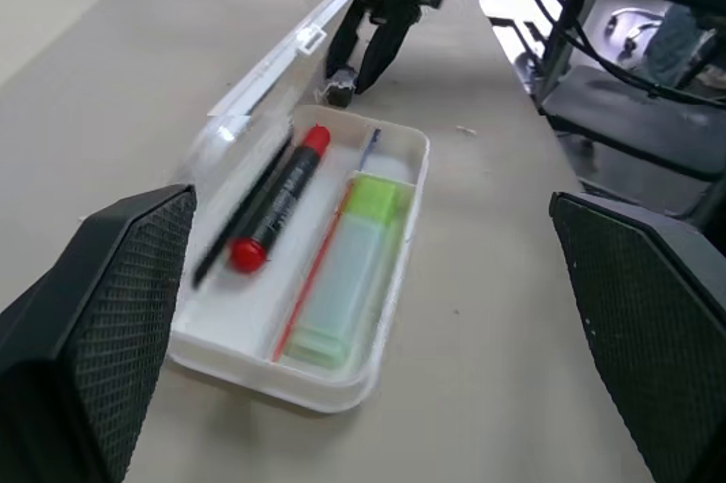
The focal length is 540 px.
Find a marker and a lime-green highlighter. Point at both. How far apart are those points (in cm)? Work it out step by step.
Marker: pixel (251, 248), depth ≈ 24.1 cm
Lime-green highlighter: pixel (320, 339), depth ≈ 21.2 cm
Difference across the image ≈ 4.5 cm
Depth difference = 24.1 − 21.2 = 2.9 cm
Total distance = √(difference across the image² + depth difference²) = √(4.5² + 2.9²) = 5.4 cm
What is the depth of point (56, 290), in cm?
6.4
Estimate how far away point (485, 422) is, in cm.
19.5
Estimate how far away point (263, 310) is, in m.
0.224
